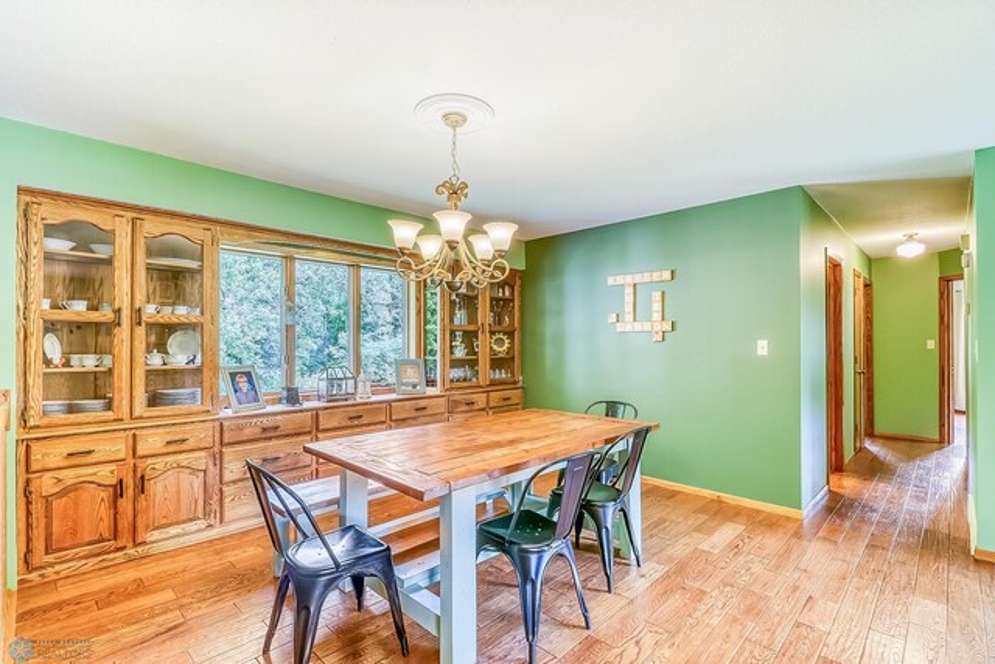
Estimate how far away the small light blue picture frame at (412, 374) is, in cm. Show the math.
Opposite edges: (411, 358), (411, 394)
Physical size ≈ 31.8 cm
Apparent size = 394 − 358 = 36 px
Focal length ≈ 490 px
Depth = focal length × physical size ÷ apparent size = 490 × 31.8 ÷ 36 = 432.8 cm
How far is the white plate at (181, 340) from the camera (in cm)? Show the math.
Opposite edges: (166, 342), (200, 342)
Physical size ≈ 22.0 cm
Apparent size = 200 − 166 = 34 px
Depth = focal length × physical size ÷ apparent size = 490 × 22.0 ÷ 34 = 317.1 cm
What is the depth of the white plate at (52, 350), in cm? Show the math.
Opposite edges: (51, 332), (53, 365)
Physical size ≈ 18.2 cm
Apparent size = √((53 − 51)² + (365 − 332)²) = 33 px
Depth = focal length × physical size ÷ apparent size = 490 × 18.2 ÷ 33 = 270.2 cm
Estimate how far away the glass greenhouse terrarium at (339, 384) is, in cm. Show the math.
Opposite edges: (317, 384), (356, 384)
Physical size ≈ 31.0 cm
Apparent size = 356 − 317 = 39 px
Depth = focal length × physical size ÷ apparent size = 490 × 31.0 ÷ 39 = 389.5 cm
